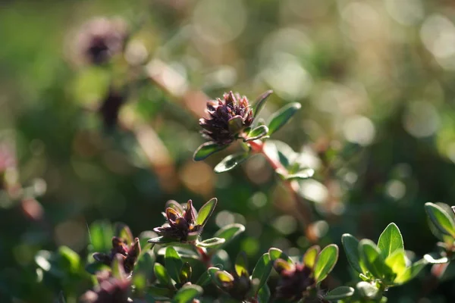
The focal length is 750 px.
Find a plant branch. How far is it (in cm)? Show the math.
Location: (291, 188)
Edge pixels: (258, 140), (318, 239)
Span in the image = √((318 − 258)² + (239 − 140)²) = 116 px
Physical span ≈ 2.7 cm
Depth = focal length × physical span ÷ span in the image = 750 × 2.7 ÷ 116 = 17.5 cm
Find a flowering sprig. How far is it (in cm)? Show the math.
Location: (185, 224)
Edge pixels: (149, 240), (212, 212)
Span in the image = √((212 − 149)² + (240 − 212)²) = 69 px
Physical span ≈ 1.4 cm
Depth = focal length × physical span ÷ span in the image = 750 × 1.4 ÷ 69 = 15.2 cm
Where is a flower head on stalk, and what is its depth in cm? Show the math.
Location: (229, 121)
Edge pixels: (193, 156), (271, 91)
Span in the image = √((271 − 193)² + (156 − 91)²) = 102 px
Physical span ≈ 2.1 cm
Depth = focal length × physical span ÷ span in the image = 750 × 2.1 ÷ 102 = 15.4 cm
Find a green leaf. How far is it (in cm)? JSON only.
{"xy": [325, 262], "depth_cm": 14.6}
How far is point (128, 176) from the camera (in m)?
0.234
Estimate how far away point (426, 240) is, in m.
0.191
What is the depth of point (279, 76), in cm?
23.5
